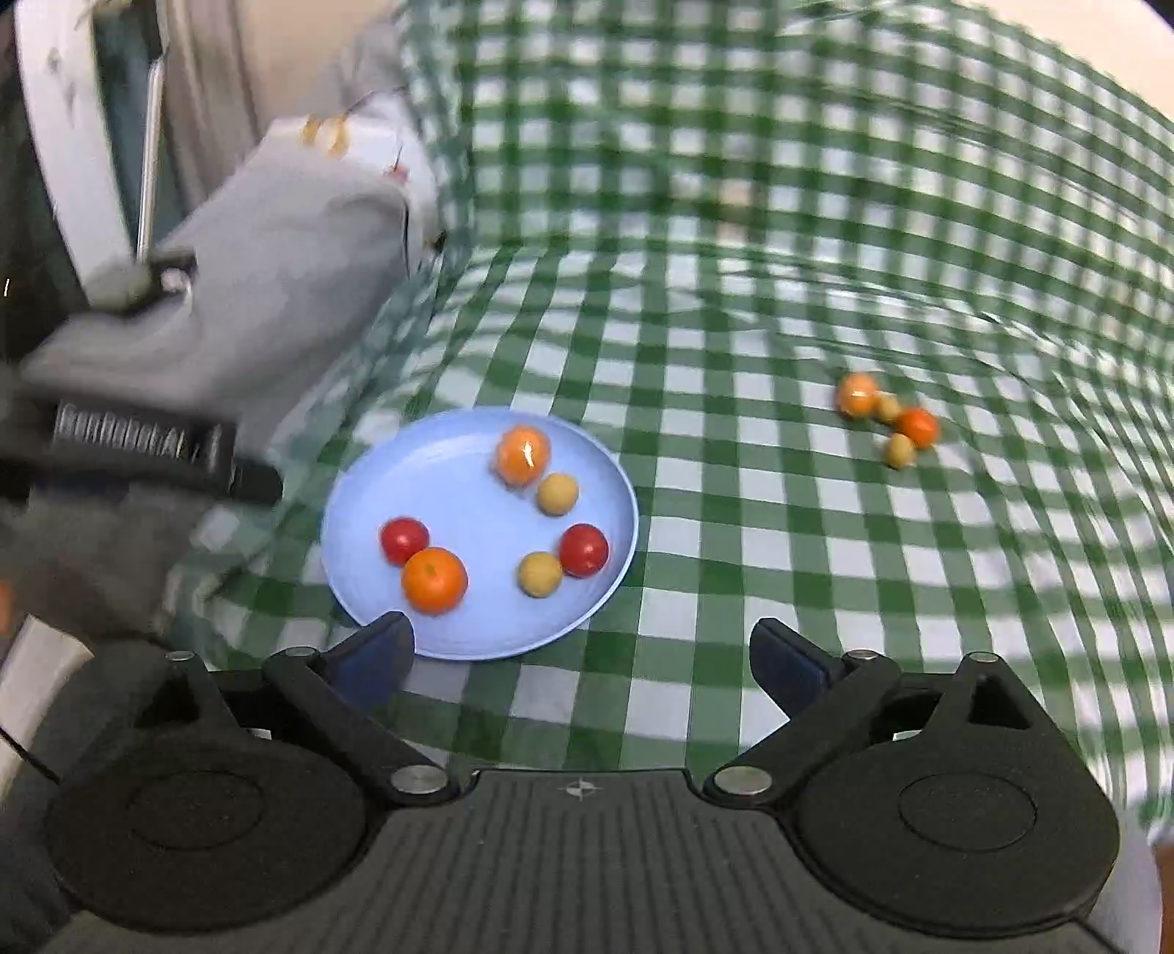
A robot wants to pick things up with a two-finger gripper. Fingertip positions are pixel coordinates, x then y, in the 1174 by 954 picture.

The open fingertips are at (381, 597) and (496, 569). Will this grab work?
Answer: Yes

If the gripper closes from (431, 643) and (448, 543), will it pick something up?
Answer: Yes

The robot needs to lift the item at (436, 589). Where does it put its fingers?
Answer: [[393, 611], [485, 570]]

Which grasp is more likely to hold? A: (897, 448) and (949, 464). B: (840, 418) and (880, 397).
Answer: B

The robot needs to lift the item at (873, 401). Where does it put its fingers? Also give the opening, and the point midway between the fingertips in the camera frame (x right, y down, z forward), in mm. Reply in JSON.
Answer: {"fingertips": [[886, 429], [939, 445]], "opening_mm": 52, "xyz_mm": [280, -45, 407]}

